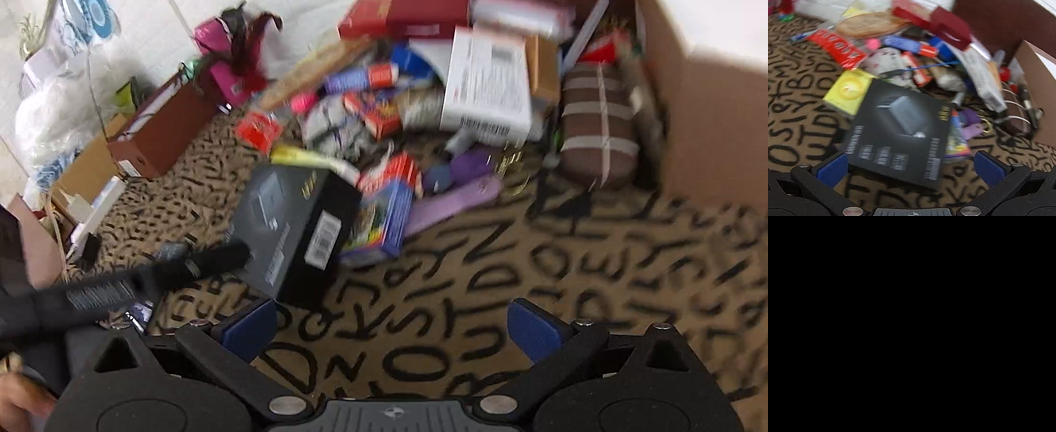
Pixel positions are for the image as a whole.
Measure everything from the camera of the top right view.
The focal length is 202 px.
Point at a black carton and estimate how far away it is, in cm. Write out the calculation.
Pixel: (901, 130)
Endpoints: (853, 118), (946, 148)
Size in the image = √((946 − 853)² + (148 − 118)²) = 98 px
Actual size ≈ 9.8 cm
Distance = focal length × actual size / size in the image = 202 × 9.8 / 98 = 20.2 cm
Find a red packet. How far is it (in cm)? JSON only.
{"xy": [839, 49], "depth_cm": 26.3}
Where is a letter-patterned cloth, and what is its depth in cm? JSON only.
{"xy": [769, 84], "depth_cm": 25.0}
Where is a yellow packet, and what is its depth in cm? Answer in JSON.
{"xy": [850, 91], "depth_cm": 25.9}
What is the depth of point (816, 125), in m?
0.231
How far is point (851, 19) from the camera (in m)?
0.308
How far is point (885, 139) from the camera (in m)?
0.189
